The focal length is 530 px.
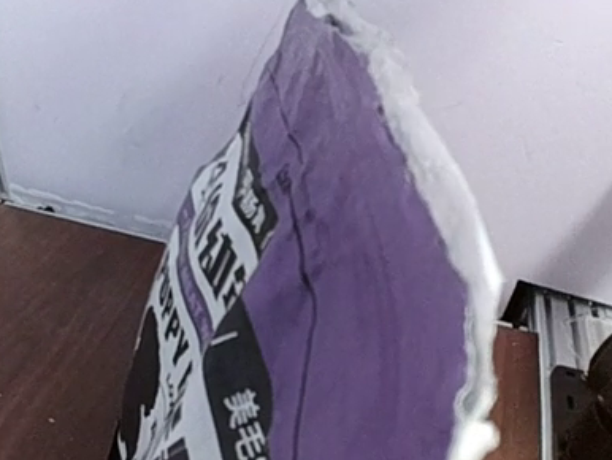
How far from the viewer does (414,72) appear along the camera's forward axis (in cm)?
47.0

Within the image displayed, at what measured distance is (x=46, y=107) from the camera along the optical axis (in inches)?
23.73

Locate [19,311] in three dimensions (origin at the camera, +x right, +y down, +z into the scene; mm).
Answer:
(-279, 77, 465)

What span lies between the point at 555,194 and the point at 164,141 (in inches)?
16.72

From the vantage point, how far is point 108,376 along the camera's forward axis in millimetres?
416

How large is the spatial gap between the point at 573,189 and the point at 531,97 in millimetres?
106

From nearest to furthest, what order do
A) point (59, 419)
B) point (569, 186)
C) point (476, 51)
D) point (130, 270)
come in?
1. point (59, 419)
2. point (476, 51)
3. point (569, 186)
4. point (130, 270)

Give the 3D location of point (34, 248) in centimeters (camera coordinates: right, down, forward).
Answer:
(-30.7, 1.7, 55.1)

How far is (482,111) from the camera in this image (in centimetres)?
47.3

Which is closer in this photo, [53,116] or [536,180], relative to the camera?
[536,180]

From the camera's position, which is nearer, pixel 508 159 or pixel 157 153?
pixel 508 159

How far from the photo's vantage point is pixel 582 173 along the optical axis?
1.571 feet

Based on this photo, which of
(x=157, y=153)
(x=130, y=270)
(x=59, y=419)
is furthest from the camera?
(x=157, y=153)

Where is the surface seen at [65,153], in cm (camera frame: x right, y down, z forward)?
(-30.6, -10.3, 63.4)

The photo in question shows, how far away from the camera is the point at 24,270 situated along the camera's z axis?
51.7 cm

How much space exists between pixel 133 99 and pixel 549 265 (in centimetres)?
49.3

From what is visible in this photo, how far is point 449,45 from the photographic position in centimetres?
44.8

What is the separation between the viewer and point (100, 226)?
1.945 ft

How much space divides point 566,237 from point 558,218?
0.087 feet

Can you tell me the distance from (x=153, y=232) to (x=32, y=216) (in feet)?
0.531

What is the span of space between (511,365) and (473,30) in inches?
12.03

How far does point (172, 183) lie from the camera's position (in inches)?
24.20
